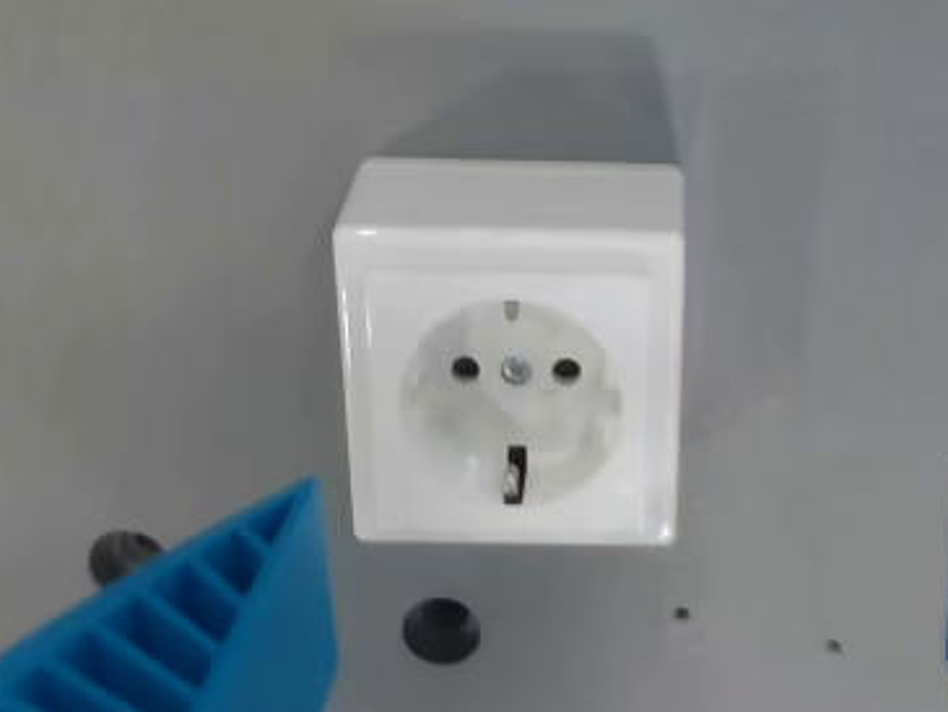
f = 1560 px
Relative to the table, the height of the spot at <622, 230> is four centimetres.
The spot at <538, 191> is two centimetres above the table.
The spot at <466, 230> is four centimetres above the table.
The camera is thirty-one centimetres above the table.
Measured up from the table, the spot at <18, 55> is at zero centimetres.
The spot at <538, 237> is four centimetres above the table.
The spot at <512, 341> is four centimetres above the table.
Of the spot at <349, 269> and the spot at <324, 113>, the spot at <349, 269> is higher.
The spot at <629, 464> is five centimetres above the table.
